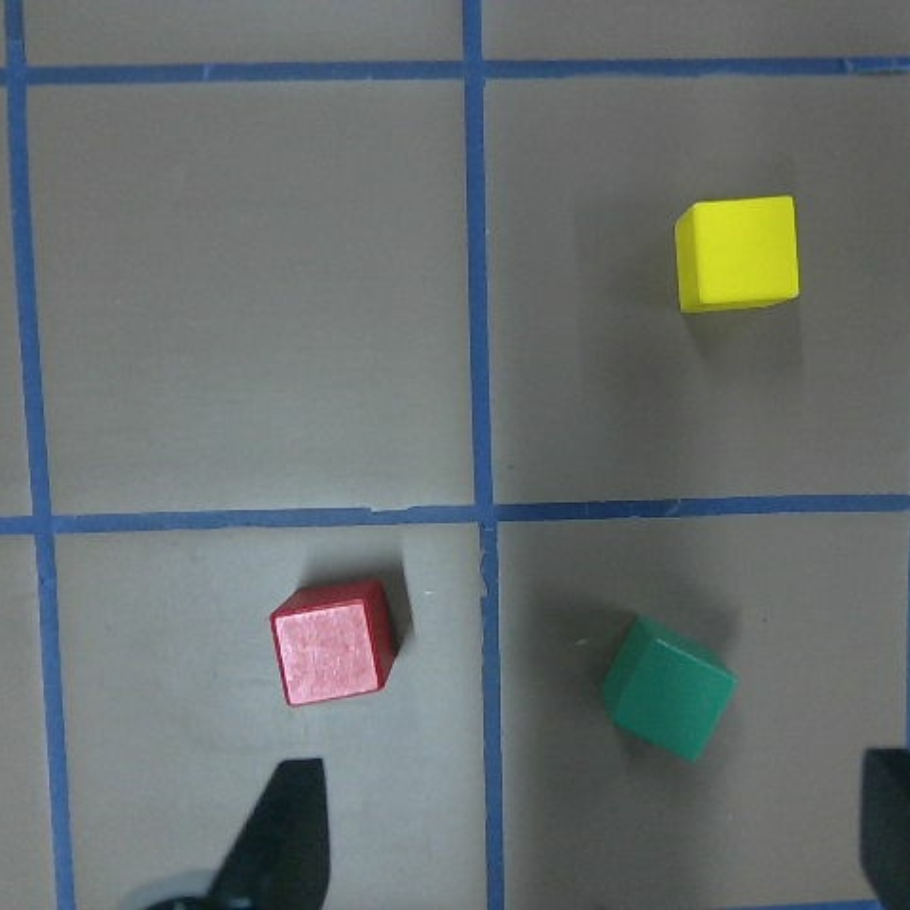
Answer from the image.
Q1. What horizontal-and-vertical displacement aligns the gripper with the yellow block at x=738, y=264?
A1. 9.1 cm to the right; 12.1 cm up.

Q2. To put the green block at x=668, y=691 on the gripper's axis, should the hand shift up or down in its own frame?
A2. Down.

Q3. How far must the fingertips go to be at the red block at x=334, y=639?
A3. ~29.9 cm.

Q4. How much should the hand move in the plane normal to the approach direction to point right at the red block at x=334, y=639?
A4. 10.6 cm to the left; 6.4 cm down.

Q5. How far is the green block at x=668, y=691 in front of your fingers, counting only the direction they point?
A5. ~27.5 cm.

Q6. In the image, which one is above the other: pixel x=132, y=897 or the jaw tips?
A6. The jaw tips.

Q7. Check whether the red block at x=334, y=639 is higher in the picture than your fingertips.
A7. Yes.

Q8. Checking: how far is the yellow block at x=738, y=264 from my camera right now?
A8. ~42.5 cm.

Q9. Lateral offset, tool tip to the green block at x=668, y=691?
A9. 6.1 cm to the right.

